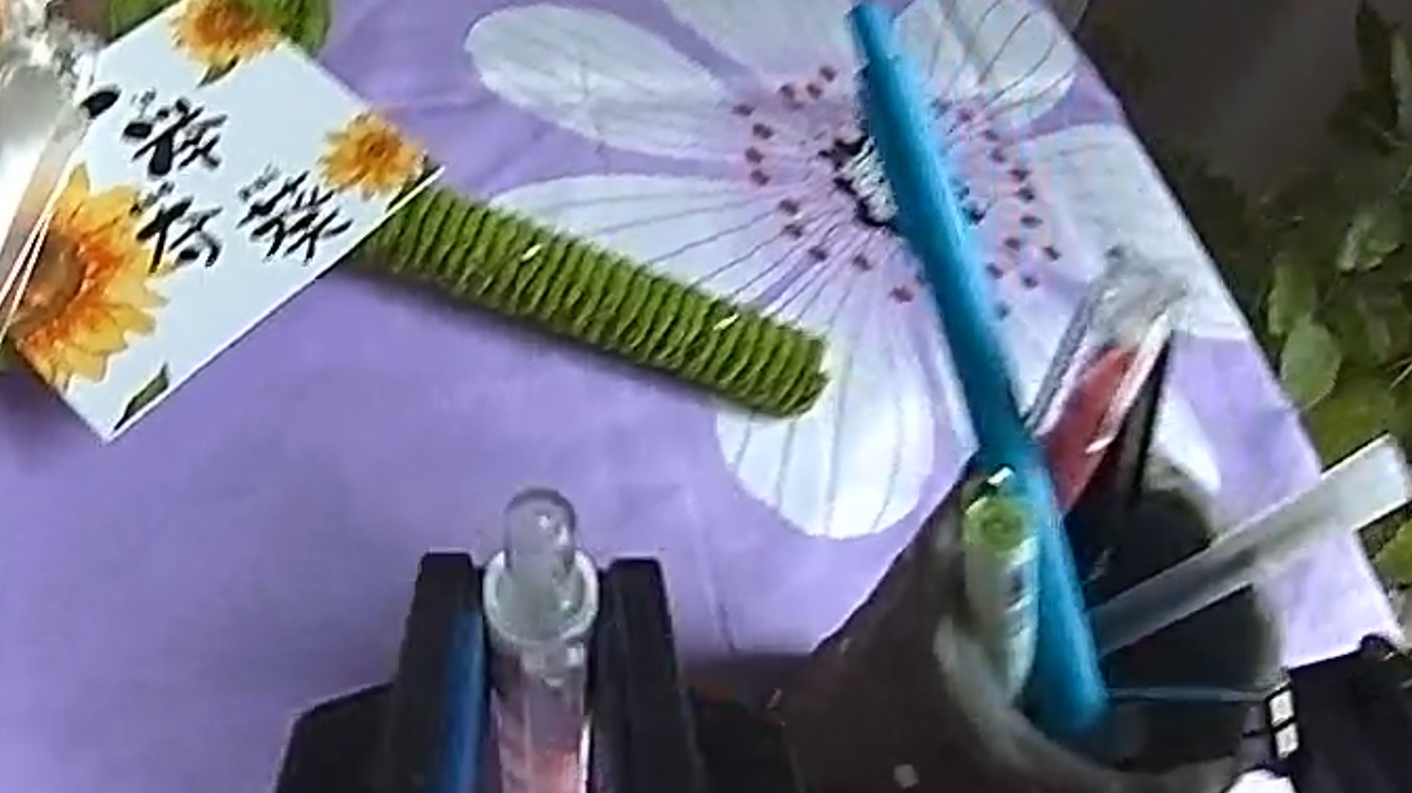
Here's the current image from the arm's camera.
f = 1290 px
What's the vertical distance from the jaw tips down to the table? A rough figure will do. 141 millimetres
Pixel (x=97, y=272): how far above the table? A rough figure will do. 28 millimetres
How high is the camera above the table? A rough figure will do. 262 millimetres
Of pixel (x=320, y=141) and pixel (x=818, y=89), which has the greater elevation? pixel (x=320, y=141)
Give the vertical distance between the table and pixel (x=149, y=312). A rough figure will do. 26 millimetres
